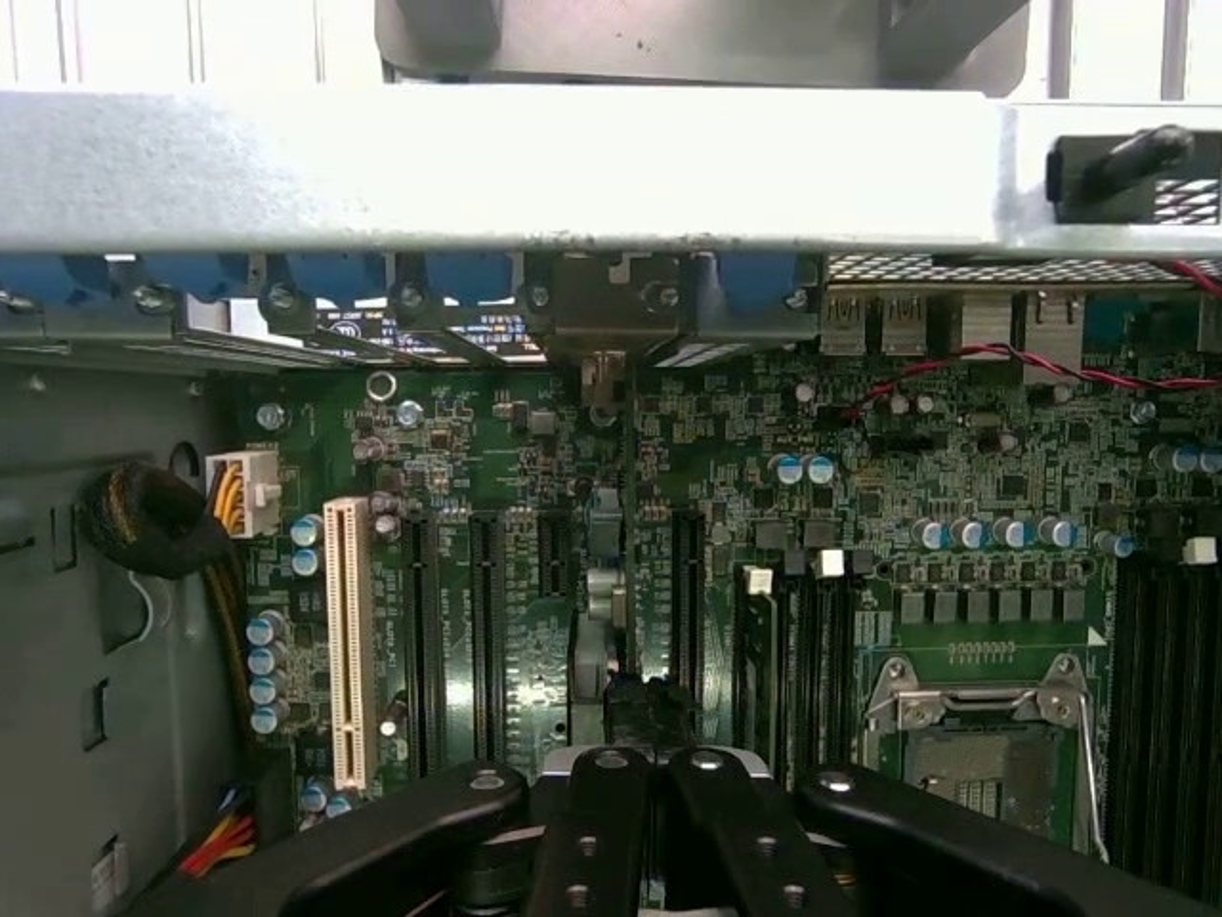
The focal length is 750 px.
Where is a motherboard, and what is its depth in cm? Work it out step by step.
Location: (871, 581)
Edges: (247, 552), (1128, 592)
Apparent span = sqrt((1128 - 247)^2 + (592 - 552)^2) = 882 px
Actual span ≈ 27.8 cm
Depth = focal length * actual span / apparent span = 750 * 27.8 / 882 = 23.6 cm
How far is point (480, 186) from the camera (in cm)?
7.8
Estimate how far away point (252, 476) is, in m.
0.21
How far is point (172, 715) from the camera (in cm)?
20.2
